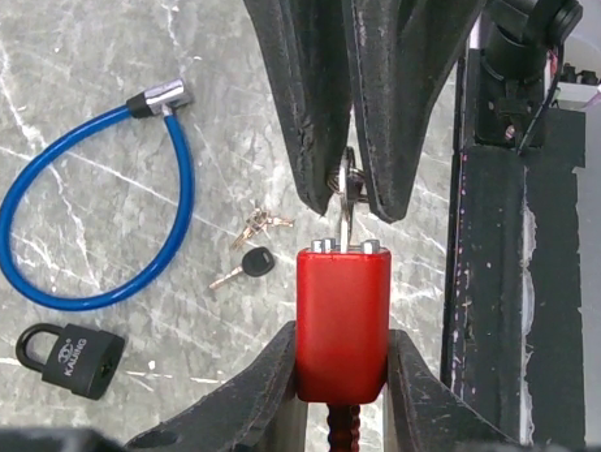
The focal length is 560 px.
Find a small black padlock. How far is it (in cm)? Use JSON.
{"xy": [82, 361], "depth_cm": 46.9}
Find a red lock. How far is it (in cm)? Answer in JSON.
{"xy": [342, 296], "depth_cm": 11.0}
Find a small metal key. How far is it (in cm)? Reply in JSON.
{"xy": [259, 262], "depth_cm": 52.5}
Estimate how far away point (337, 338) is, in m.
0.11
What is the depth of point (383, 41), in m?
0.10
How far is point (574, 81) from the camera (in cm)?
58.3
